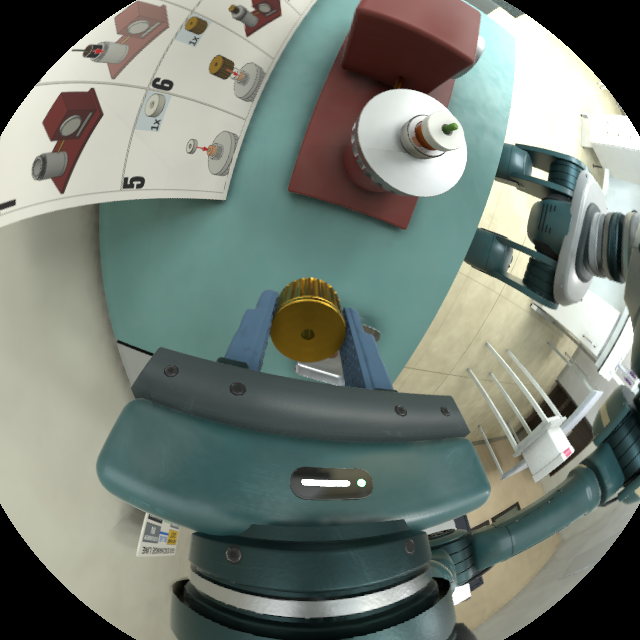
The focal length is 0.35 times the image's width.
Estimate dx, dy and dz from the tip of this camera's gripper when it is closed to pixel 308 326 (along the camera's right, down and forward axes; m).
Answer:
(0.001, 0.009, -0.026)

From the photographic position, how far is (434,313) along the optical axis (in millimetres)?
341

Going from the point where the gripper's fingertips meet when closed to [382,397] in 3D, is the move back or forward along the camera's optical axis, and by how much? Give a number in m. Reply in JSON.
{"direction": "back", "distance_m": 0.084}

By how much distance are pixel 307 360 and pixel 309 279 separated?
0.05 metres

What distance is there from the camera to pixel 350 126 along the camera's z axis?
0.19 m

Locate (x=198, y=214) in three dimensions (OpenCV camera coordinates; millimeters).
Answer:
(-165, -144, 248)

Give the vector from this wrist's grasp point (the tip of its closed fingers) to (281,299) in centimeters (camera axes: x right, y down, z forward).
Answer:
(-1.6, -0.7, -1.3)

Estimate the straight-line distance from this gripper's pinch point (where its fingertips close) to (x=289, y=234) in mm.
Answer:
163

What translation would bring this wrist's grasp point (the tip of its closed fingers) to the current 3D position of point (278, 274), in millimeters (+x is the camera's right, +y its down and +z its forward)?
(-50, -57, 148)

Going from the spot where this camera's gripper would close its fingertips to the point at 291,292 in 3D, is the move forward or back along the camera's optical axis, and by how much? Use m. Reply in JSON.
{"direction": "back", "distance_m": 0.021}

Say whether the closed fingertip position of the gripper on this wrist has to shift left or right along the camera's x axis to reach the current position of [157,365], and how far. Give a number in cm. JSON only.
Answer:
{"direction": "left", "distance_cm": 4.0}

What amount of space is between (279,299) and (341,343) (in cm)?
4.8

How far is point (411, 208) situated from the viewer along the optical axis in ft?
0.80

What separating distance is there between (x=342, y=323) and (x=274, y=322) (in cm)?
3.9

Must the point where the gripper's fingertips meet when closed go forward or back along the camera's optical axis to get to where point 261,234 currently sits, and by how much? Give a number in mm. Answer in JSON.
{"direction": "forward", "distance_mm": 118}

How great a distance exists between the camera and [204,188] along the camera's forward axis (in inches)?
7.91

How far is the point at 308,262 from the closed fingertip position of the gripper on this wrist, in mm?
158

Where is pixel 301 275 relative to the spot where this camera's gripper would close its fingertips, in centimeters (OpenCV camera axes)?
(-1.8, -5.6, 15.0)

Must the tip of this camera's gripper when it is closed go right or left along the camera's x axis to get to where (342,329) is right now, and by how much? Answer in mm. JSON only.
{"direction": "right", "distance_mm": 21}

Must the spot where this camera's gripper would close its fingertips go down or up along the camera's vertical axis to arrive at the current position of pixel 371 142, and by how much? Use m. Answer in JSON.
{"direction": "up", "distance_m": 0.115}
